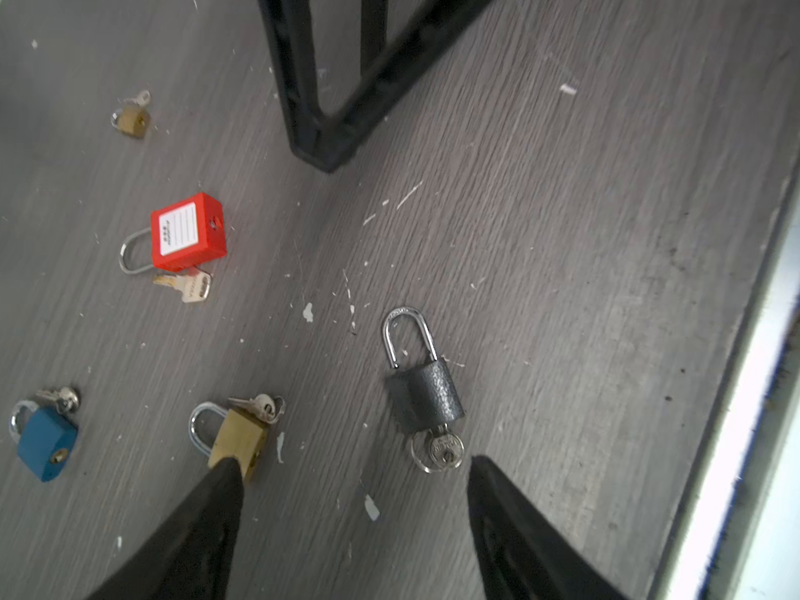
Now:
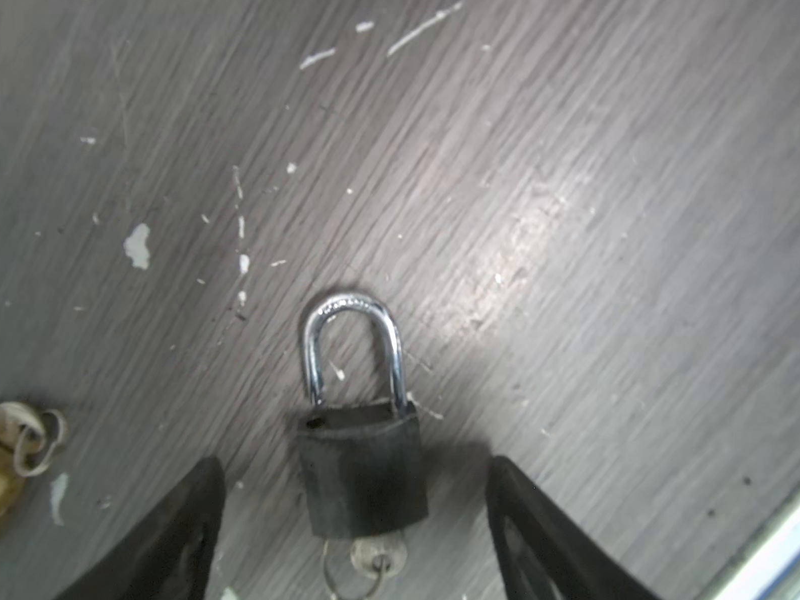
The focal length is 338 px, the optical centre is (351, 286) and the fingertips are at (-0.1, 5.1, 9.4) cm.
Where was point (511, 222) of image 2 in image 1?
[471, 258]
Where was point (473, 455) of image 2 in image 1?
[489, 384]
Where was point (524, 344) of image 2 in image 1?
[497, 315]
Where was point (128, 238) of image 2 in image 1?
[304, 310]
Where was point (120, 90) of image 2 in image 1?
[297, 253]
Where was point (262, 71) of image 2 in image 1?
[349, 230]
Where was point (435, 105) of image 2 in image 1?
[421, 221]
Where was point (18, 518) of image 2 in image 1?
[263, 461]
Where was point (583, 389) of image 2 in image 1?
[541, 332]
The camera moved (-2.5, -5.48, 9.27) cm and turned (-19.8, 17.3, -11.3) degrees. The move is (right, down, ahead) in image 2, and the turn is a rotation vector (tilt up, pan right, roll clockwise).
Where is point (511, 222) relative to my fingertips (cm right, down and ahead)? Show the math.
In image 1: (471, 258)
Lens distortion: small
Corrected for the turn = (471, 258) rotated by (19.8, -17.3, 11.3) degrees = (384, 153)
Parallax in x = 384 - 511 = -127 px
Pixels from centre = 384 - 351 = 33 px
Depth = (focal length * move right - pixels from centre * move ahead) / parallax = (338 * (-2.5) - 33 * 9.27) / (-127) = (-845 - 305.91) / (-127) = -1150.91 / (-127) = 9.1 cm
Right of the camera = (x - centre x) * depth / focal length = (511 - 351) * 9.1 / 338 = 4.3 cm
Down from the camera = (y - centre y) * depth / focal length = (222 - 286) * 9.1 / 338 = -1.7 cm
From the fingertips = (right, down, depth) - fingertips = (4.3, -1.7, 9.1) - (-0.1, 5.1, 9.4) = (4.4, -6.8, -0.3) cm
Between the fingers? no
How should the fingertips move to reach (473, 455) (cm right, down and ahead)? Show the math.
In image 1: (489, 384)
Lens distortion: small
Corrected for the turn = (489, 384) rotated by (19.8, -17.3, 11.3) degrees = (368, 275)
Parallax in y = 275 - 455 = -180 px
Pixels from centre = 275 - 286 = -11 px
Depth = (focal length * move down - pixels from centre * move ahead) / parallax = (338 * (-5.48) - (-11) * 9.27) / (-180) = (-1852.24 - (-101.97)) / (-180) = -1750.27 / (-180) = 9.7 cm
Right of the camera ≈ 3.5 cm
Down from the camera ≈ 4.6 cm
From the fingertips = (right, down, depth) - fingertips = (3.5, 4.6, 9.7) - (-0.1, 5.1, 9.4) = (3.6, -0.5, 0.3) cm
Between the fingers? maybe
